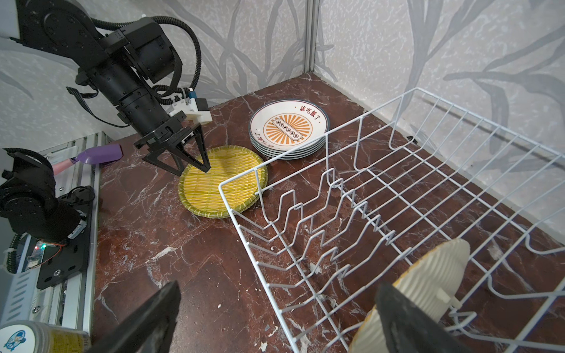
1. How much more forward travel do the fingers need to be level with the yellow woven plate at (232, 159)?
About 36.1 centimetres
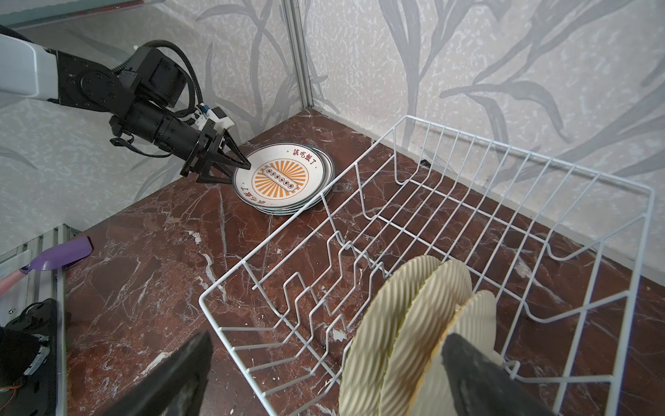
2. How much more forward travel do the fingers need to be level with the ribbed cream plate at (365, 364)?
About 5.1 centimetres
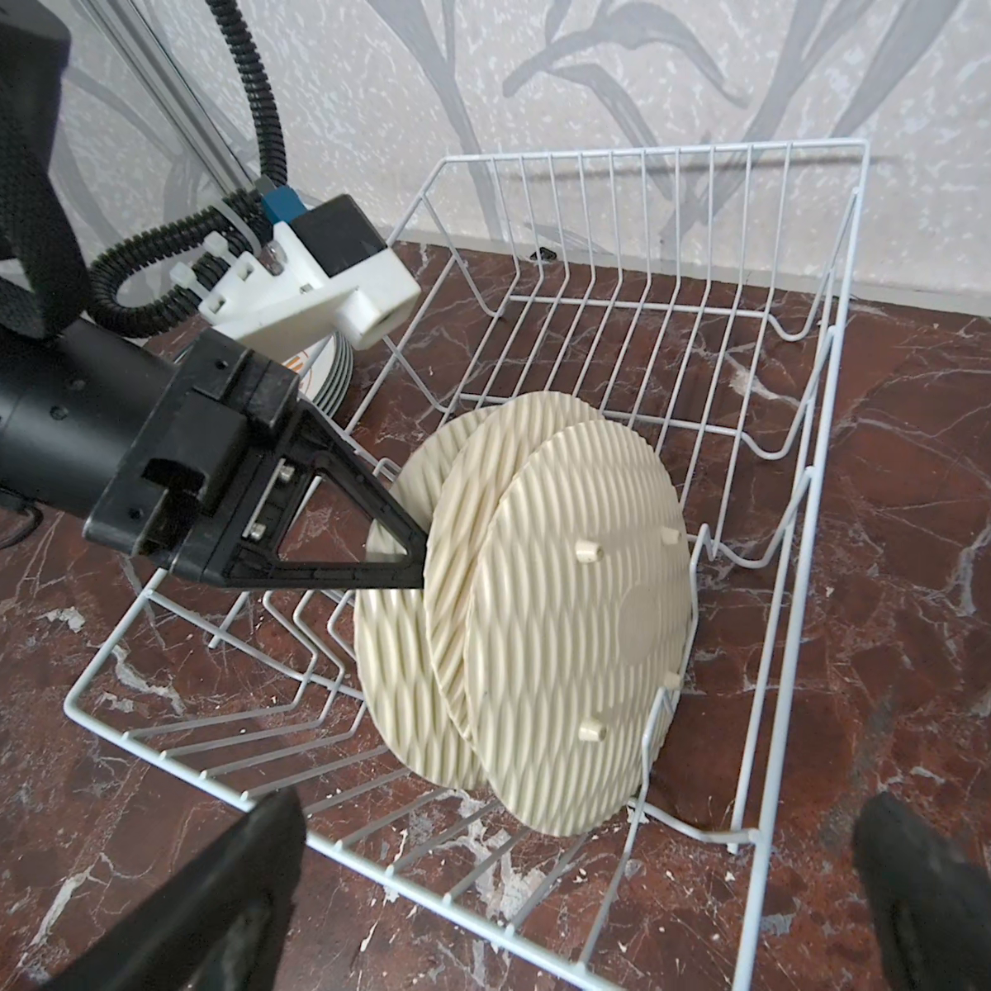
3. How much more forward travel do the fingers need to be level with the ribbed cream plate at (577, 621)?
About 12.3 centimetres
